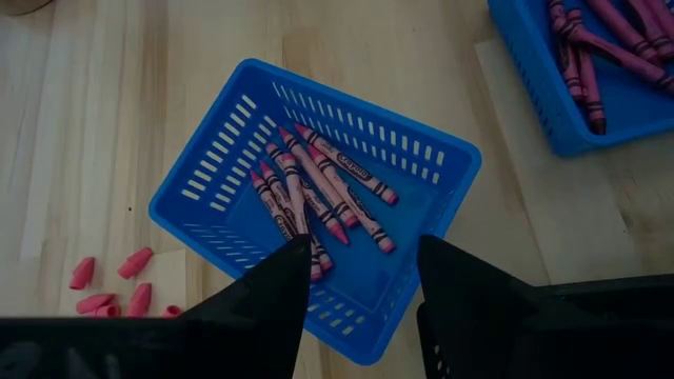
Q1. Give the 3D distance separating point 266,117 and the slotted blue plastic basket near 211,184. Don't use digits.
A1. Six centimetres.

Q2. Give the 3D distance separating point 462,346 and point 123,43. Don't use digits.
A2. Thirty-nine centimetres.

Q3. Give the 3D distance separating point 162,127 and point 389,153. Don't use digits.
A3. Twenty centimetres.

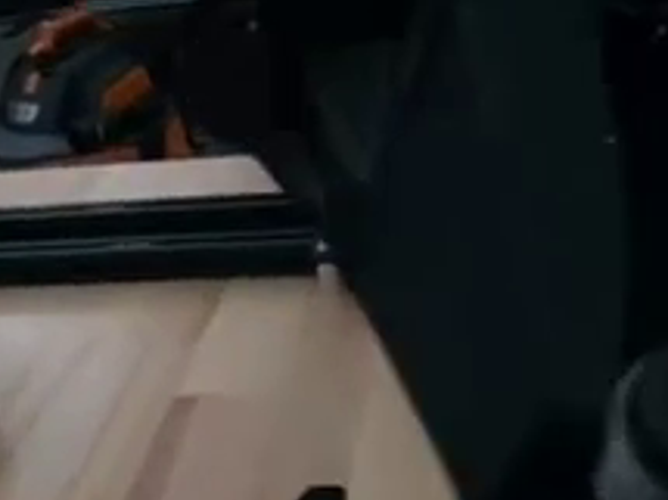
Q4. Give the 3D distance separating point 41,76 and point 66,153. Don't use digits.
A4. Nineteen centimetres.

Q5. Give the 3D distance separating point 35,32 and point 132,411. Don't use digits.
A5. One hundred ninety-eight centimetres.

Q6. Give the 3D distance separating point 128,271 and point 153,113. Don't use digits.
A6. One hundred sixty-seven centimetres.

